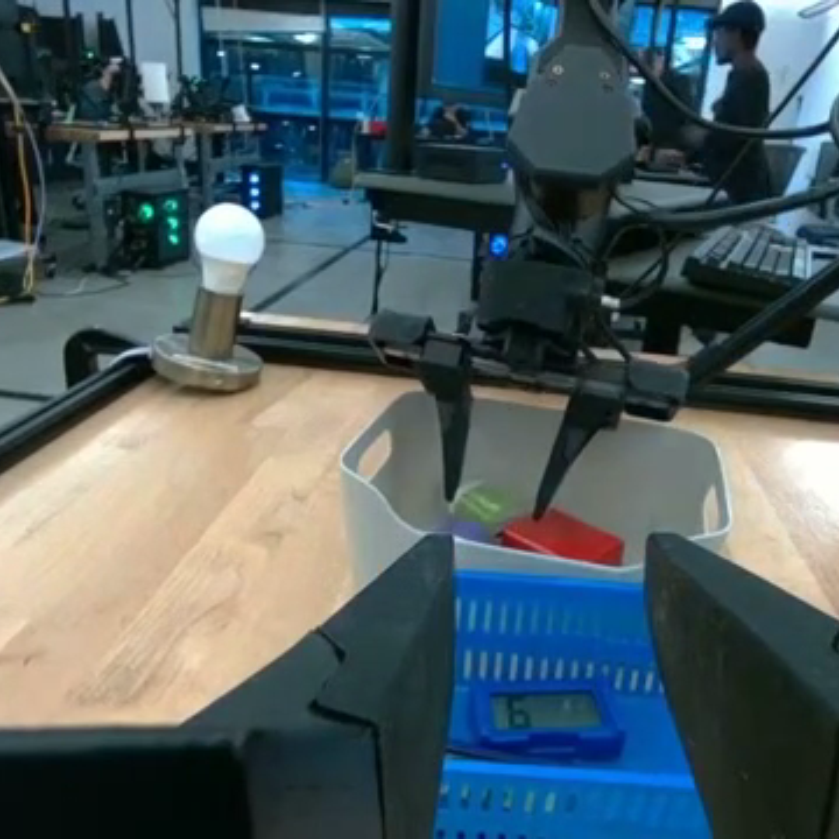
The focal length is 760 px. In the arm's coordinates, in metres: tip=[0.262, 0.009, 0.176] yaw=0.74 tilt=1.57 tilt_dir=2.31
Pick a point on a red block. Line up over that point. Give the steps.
Red block: pixel (555, 534)
Spot straight below the gripper: below the picture
Gap right in the picture ≈ 0.046 m
Gap up in the picture ≈ 0.289 m
Picture right, in the arm's axes = (cos(yaw), sin(yaw)) = (cos(0.74), sin(0.74)) = (0.738, 0.674)
Picture up, in the arm's axes = (-sin(yaw), cos(yaw)) = (-0.674, 0.738)
Move = gap right * picture right + gap up * picture up = 0.046 * (0.738, 0.674) + 0.289 * (-0.674, 0.738) = (-0.161, 0.244) m
New position = tip + move = (0.262, 0.009) + (-0.161, 0.244) = (0.101, 0.253) m
Distance to move = sqrt((-0.161)^2 + 0.244^2) = 0.292 m
Lined up to begin with (within 0.02 m)? 0.292 >= 0.02, so no
